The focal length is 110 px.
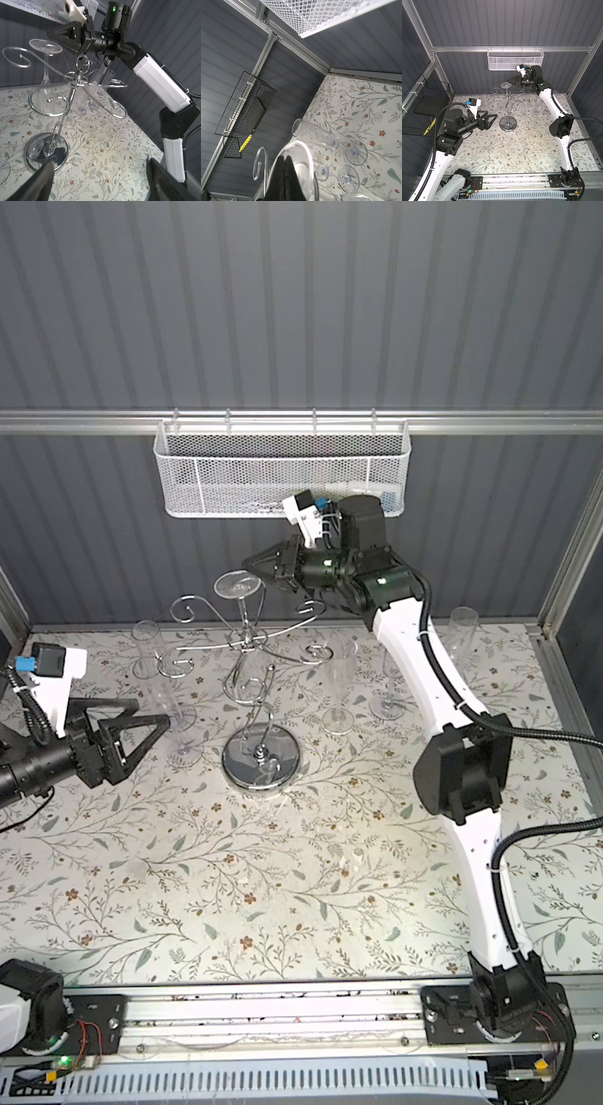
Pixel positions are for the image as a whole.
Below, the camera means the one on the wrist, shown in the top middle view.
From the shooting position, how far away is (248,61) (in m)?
0.556

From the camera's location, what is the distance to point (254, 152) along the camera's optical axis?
2.351 feet

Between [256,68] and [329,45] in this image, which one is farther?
[256,68]

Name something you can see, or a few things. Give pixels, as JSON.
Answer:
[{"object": "foot disc", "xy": [303, 156]}]

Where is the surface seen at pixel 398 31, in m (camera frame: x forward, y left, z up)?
(0.275, -0.207, 0.141)

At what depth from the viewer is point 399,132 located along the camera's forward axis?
1.140 feet

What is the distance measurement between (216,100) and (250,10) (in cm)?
44.8

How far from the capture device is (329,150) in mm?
487

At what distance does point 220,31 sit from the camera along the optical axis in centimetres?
47.0

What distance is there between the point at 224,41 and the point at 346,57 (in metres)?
0.566

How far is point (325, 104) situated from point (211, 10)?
0.674 metres

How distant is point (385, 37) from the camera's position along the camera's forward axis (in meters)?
0.307

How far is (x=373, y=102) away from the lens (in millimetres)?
431

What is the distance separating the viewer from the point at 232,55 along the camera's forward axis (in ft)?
1.698

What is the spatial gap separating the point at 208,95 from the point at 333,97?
25.14 inches

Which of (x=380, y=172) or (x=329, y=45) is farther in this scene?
(x=329, y=45)

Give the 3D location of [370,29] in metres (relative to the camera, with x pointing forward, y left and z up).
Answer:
(0.304, -0.167, 0.166)
